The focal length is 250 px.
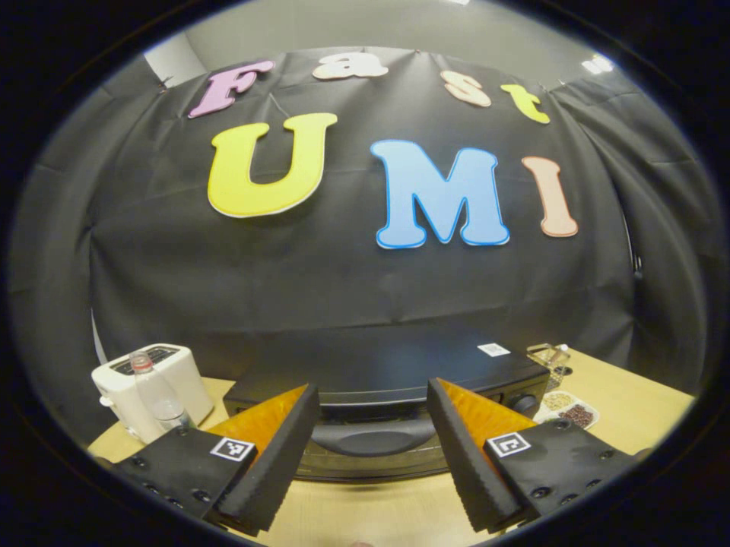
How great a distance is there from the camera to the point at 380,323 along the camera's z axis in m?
0.558

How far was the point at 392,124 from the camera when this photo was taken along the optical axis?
0.561m

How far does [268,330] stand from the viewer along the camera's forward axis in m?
0.532

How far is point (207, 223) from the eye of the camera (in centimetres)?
49.7

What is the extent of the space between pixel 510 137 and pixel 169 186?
108.7cm

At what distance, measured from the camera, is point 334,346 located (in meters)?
0.350

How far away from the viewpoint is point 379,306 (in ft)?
1.831

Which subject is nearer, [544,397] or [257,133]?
[544,397]

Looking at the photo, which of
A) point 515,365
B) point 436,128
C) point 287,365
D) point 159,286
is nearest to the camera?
point 515,365

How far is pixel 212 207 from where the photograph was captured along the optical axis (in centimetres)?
49.8

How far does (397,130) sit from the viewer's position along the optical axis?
562 millimetres

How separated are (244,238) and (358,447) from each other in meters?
0.522

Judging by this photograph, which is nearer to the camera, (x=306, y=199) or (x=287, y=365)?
(x=287, y=365)

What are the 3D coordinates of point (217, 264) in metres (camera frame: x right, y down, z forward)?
(-0.352, -0.028, 0.507)

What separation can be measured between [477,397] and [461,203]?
0.573m

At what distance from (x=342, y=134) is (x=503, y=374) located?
0.669 meters

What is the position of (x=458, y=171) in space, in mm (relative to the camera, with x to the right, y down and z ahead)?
(251, -316, 572)

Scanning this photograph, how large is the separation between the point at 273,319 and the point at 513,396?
1.663 ft

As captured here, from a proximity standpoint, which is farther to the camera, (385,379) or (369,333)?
(369,333)

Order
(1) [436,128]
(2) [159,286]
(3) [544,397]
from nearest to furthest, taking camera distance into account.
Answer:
(3) [544,397] < (2) [159,286] < (1) [436,128]

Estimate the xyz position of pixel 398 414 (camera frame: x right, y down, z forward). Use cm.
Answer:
(3.0, 14.4, 18.4)

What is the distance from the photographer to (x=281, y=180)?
51.5cm

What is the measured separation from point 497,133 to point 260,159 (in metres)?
0.740
